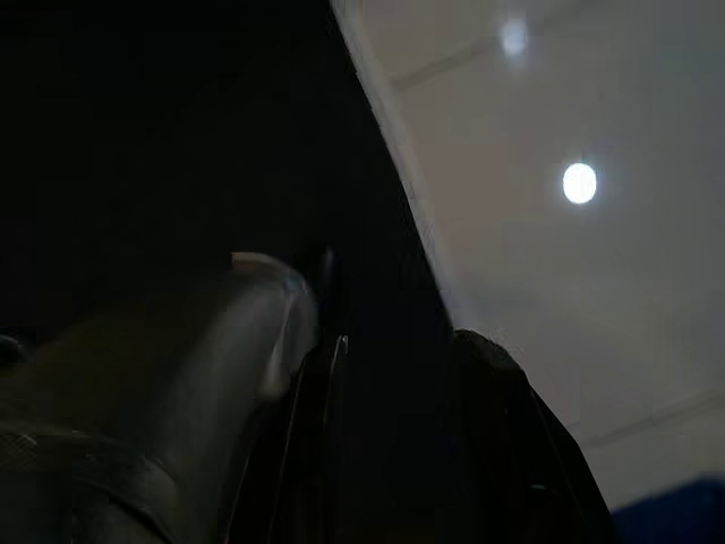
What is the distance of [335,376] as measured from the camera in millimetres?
93

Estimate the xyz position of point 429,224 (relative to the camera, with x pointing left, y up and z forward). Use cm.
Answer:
(-9.4, 5.7, 64.0)

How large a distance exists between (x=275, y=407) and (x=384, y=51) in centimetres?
64.4

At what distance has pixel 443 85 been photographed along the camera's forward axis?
0.633 meters

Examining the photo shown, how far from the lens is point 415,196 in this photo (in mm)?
641

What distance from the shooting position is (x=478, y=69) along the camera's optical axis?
627mm

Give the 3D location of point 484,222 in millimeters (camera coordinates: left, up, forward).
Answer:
(-169, 60, 636)

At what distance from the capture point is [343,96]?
63.8 centimetres

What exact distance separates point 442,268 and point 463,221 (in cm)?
7.1

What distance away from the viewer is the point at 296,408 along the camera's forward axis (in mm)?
83

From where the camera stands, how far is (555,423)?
0.082 meters

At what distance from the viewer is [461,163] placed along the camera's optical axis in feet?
2.087

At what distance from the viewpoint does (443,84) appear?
0.633 meters

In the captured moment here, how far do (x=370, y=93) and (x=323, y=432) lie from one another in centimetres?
61.9

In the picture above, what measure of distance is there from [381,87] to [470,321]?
0.347 m

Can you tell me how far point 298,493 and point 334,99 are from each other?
631mm

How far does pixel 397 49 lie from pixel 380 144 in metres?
0.134

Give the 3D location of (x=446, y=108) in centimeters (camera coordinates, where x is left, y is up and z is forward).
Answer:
(-11.6, 21.7, 63.2)
